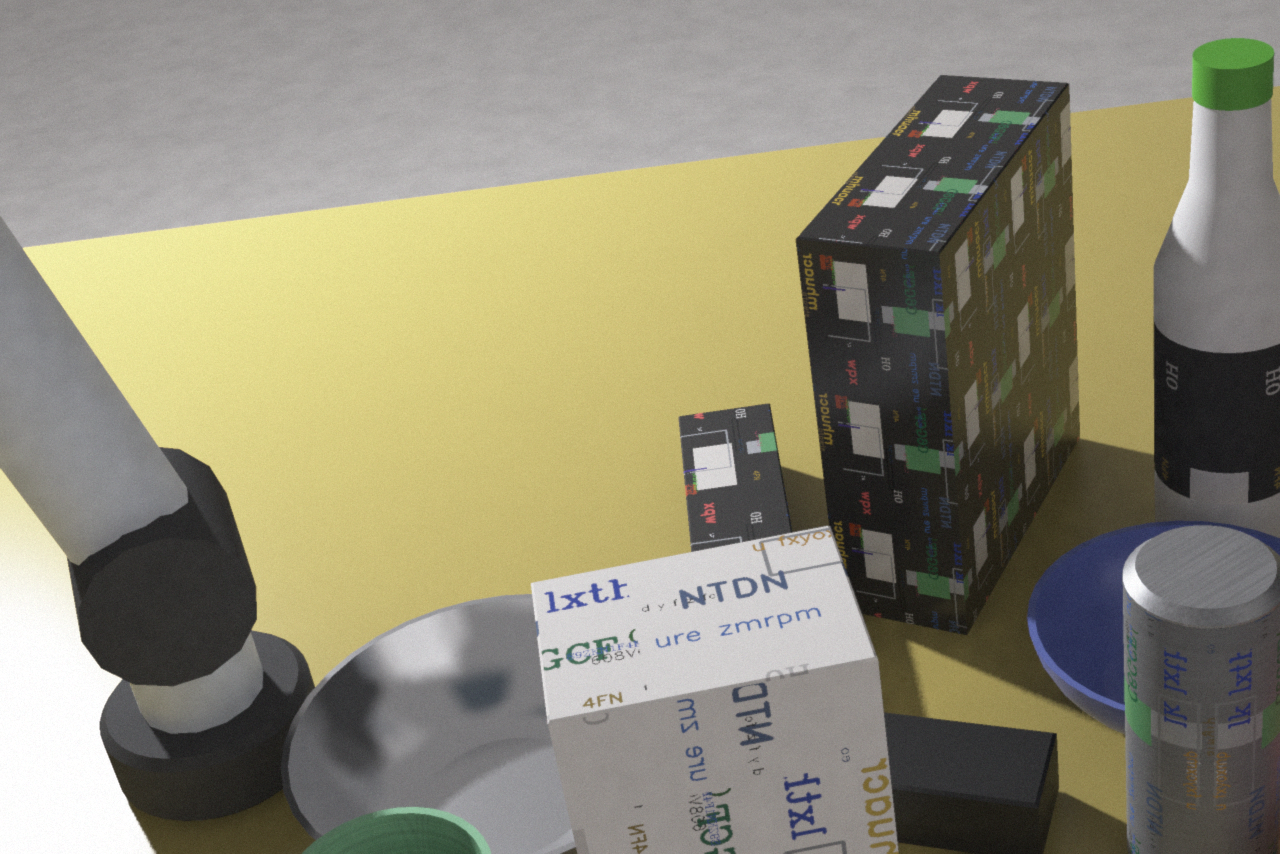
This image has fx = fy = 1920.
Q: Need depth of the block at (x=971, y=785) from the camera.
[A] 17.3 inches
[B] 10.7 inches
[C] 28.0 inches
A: C
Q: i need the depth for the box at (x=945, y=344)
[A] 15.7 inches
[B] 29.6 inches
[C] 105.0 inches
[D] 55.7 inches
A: B
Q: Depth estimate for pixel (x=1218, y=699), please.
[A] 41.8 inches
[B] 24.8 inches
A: B
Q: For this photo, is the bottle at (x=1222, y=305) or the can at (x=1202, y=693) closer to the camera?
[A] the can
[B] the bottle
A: A
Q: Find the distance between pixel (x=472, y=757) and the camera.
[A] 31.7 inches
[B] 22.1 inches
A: A
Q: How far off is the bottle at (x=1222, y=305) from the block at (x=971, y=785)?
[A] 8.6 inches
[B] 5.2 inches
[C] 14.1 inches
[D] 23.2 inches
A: A
